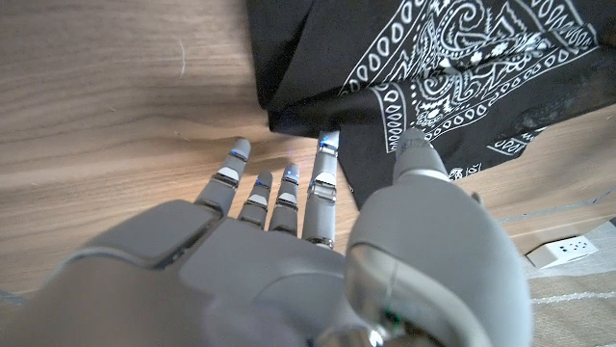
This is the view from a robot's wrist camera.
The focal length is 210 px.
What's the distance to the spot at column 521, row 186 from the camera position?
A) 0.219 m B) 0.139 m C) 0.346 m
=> C
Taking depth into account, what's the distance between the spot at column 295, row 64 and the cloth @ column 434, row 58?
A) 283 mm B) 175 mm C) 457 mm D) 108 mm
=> D
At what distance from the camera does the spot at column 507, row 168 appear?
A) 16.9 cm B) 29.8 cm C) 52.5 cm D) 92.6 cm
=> B
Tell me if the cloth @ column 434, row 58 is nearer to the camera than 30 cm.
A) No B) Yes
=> B
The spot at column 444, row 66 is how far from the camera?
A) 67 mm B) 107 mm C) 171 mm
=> C
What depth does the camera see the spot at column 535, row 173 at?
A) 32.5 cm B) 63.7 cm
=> A
